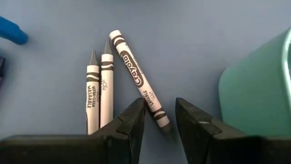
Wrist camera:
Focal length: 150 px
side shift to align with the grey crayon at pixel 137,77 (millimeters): left 16
